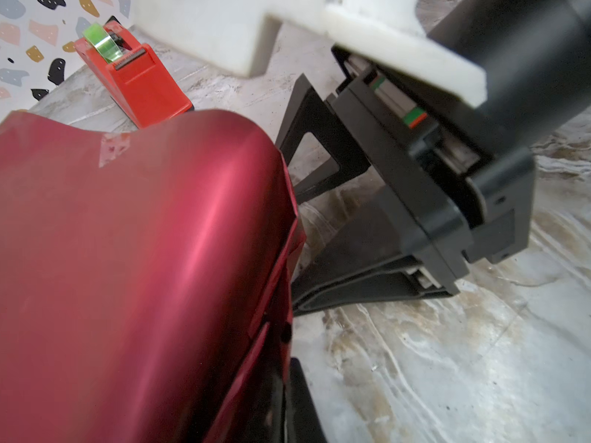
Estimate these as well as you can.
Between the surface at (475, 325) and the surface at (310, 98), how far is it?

about 13.1cm

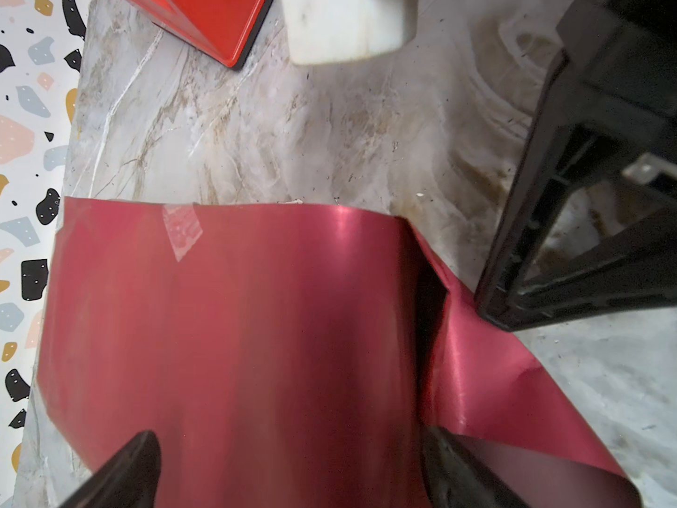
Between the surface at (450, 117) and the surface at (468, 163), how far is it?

about 2.3cm

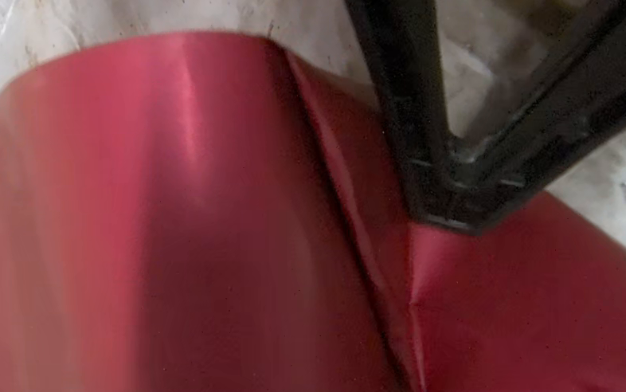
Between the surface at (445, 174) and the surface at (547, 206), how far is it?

about 2.7cm

